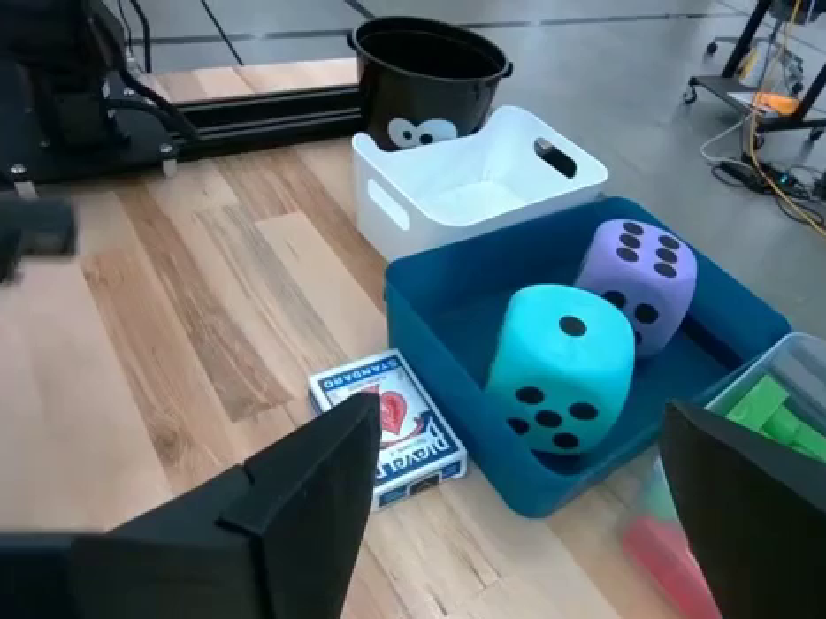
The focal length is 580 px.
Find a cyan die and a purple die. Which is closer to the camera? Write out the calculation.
Cyan die: at (559, 381), depth ≈ 33.2 cm
Purple die: at (637, 267), depth ≈ 40.5 cm
Compare the depths: 33.2 < 40.5
Closer to the camera: cyan die
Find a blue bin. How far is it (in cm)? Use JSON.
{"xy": [453, 283], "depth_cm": 43.9}
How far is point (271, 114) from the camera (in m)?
0.600
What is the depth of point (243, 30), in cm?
291.2
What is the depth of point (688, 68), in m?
3.822
